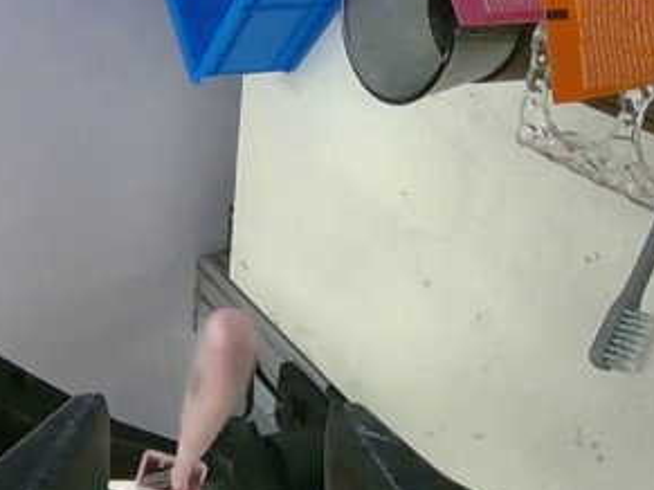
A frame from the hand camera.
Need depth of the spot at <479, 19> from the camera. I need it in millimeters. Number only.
274
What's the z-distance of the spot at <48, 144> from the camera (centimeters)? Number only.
78.7
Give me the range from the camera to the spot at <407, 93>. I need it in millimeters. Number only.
378
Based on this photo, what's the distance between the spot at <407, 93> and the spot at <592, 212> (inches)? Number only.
5.9
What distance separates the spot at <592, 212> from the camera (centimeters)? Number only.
47.6
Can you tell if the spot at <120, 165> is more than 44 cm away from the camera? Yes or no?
Yes.
